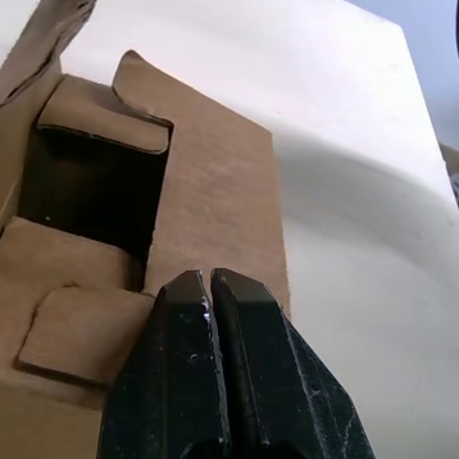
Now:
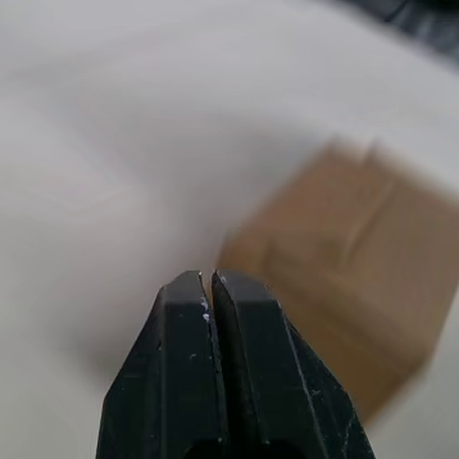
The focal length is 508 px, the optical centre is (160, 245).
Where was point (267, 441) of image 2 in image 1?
on the gripper
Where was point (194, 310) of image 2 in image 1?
on the gripper
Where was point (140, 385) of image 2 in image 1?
on the gripper
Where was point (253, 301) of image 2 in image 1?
on the gripper
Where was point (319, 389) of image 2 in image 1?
on the gripper
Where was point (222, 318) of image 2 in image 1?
on the gripper
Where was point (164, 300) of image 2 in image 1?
on the gripper
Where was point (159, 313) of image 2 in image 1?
on the gripper
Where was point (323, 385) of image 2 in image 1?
on the gripper
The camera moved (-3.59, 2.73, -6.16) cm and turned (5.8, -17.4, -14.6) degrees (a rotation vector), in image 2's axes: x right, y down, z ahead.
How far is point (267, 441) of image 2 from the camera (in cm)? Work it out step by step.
Match in image 1: it moves with the camera, so can't triangulate
Depth by eye ≈ 5.6 cm
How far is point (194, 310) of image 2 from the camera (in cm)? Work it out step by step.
Match in image 1: it moves with the camera, so can't triangulate
Depth by eye ≈ 7.5 cm
